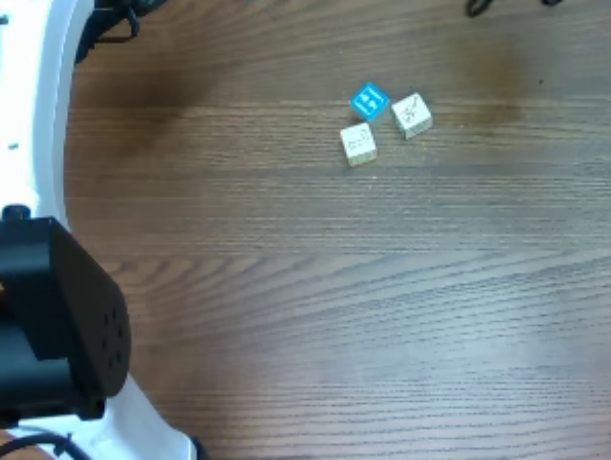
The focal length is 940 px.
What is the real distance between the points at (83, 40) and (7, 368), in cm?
31.3
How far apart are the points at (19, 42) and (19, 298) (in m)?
0.138
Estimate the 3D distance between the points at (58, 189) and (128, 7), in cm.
26.2
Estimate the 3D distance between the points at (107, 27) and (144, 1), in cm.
3.4
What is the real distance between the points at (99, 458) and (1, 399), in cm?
10.8
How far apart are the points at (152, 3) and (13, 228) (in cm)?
32.9
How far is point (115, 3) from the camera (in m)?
0.688
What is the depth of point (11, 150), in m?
0.459
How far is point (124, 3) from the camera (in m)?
0.700
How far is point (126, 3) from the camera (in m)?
0.703
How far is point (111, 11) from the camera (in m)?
0.705
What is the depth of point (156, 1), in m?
0.732
